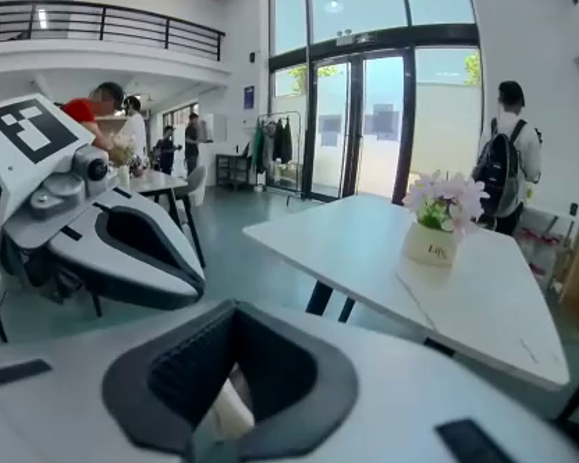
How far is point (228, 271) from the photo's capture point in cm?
164.0

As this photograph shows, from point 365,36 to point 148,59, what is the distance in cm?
358.5

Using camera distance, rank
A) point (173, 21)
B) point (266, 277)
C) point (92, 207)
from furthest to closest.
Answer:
point (173, 21), point (266, 277), point (92, 207)

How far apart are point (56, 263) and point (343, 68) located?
3812 mm

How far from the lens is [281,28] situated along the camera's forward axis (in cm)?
283.6

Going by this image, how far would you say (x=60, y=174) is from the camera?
8.4 cm

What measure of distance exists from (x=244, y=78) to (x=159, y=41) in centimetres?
178.2

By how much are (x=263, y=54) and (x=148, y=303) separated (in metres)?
4.40

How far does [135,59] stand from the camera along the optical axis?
85.58 inches

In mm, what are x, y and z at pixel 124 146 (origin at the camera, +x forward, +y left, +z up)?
(807, 836, 426)

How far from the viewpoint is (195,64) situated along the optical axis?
2999 mm

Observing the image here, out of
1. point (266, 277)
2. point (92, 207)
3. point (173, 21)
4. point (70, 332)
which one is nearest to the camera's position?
point (92, 207)

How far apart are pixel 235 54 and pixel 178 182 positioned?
3882 mm

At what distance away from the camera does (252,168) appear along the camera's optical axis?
13.165 ft

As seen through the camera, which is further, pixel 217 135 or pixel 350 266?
pixel 217 135

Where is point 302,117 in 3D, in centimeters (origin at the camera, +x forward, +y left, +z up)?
(334.5, -29.3, 194.9)

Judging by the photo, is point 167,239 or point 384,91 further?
point 384,91

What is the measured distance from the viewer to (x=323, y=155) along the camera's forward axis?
346.9 cm

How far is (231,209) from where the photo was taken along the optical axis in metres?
3.05

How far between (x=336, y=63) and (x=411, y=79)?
119.7cm

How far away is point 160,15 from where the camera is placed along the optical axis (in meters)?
2.07

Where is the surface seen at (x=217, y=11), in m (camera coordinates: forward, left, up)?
(2.846, 1.257, 4.658)

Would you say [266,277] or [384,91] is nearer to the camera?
[266,277]
